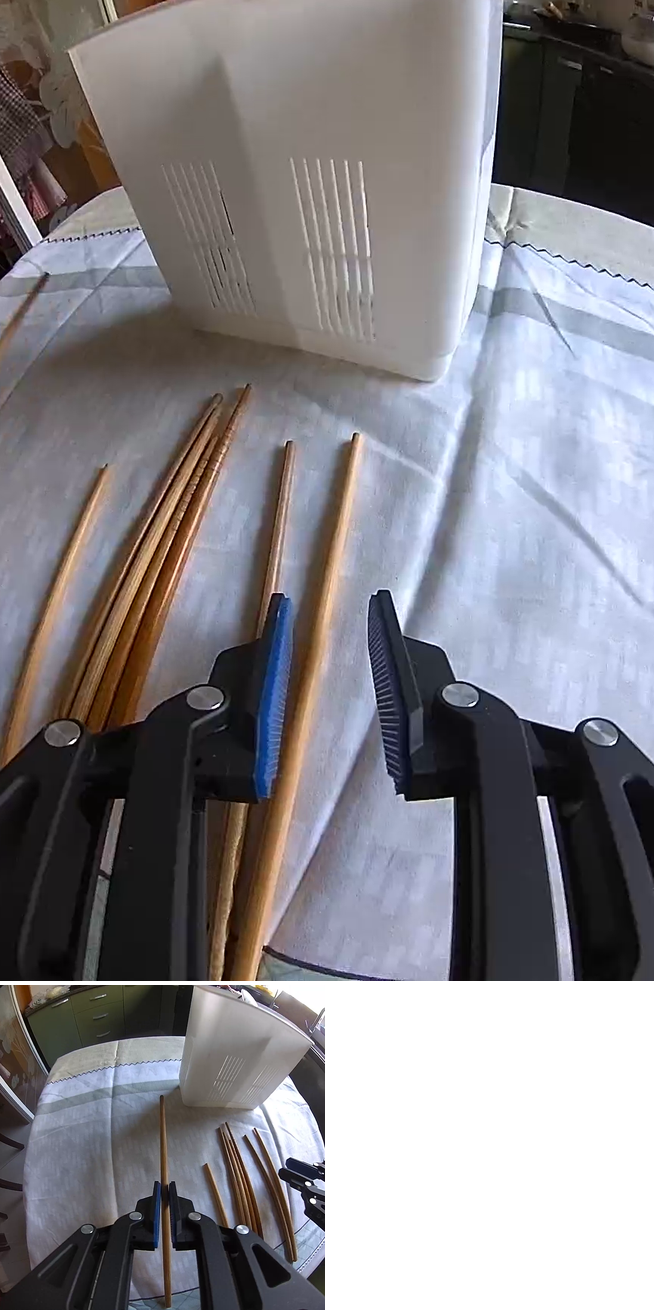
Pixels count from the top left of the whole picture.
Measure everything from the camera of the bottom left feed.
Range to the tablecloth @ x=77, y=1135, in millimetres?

183 millimetres

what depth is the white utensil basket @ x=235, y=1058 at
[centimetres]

12 centimetres

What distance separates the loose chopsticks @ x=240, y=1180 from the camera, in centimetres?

17 centimetres

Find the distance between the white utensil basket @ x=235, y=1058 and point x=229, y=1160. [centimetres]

12 centimetres

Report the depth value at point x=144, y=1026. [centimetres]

129 centimetres

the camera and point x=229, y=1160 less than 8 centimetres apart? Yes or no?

no

